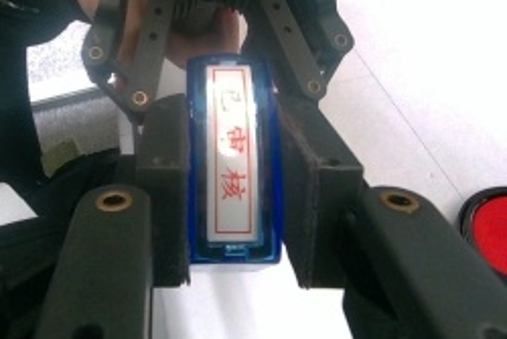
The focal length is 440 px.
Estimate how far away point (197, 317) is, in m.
0.236
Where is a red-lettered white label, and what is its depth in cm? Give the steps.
Location: (234, 201)
Opposite edges: (233, 65), (233, 240)
Size in pixels = 240 − 65 = 175 px
Real size ≈ 3.5 cm
Depth = focal length × real size ÷ size in pixels = 440 × 3.5 ÷ 175 = 8.8 cm
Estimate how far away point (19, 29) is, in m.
0.283
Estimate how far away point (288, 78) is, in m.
0.160
